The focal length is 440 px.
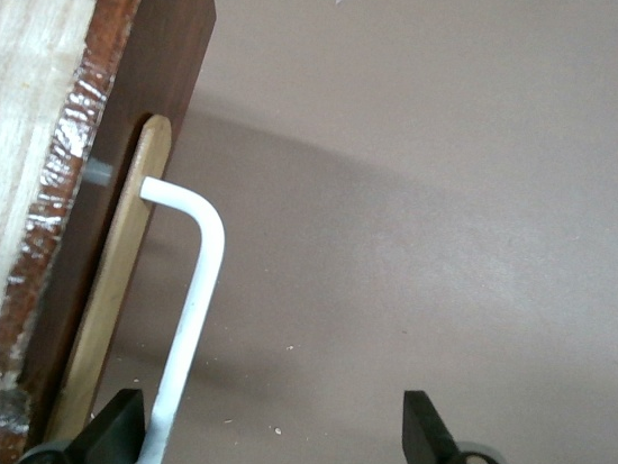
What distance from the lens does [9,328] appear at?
106 mm

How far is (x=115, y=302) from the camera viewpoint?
144 millimetres

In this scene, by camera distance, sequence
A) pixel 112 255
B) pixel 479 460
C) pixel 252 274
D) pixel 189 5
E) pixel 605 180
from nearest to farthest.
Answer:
pixel 479 460, pixel 112 255, pixel 189 5, pixel 252 274, pixel 605 180

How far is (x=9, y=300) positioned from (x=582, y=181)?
334mm

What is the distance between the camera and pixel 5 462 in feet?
0.367

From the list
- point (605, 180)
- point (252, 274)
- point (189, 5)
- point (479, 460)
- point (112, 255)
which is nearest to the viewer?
point (479, 460)

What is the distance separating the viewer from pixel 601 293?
11.73 inches

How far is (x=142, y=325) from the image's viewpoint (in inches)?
10.85

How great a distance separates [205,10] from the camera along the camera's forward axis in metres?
0.181

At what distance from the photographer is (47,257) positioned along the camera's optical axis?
0.353 feet

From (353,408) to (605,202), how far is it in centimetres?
22.4

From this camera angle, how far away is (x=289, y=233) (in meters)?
0.287

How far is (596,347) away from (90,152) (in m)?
0.327

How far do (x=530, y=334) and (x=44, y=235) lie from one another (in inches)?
11.51

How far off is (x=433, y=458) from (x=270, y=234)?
0.630ft

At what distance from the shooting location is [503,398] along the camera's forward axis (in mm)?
287

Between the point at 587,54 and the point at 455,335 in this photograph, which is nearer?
the point at 455,335

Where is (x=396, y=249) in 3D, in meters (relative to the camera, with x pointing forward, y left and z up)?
(0.291, -0.058, -0.012)

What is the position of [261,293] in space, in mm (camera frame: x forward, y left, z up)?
(283, 31, -40)

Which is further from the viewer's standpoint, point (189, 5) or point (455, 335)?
point (455, 335)

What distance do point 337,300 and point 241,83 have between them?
0.518 ft

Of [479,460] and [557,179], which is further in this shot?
[557,179]

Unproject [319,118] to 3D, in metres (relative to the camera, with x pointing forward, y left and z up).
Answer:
(0.295, -0.007, 0.076)
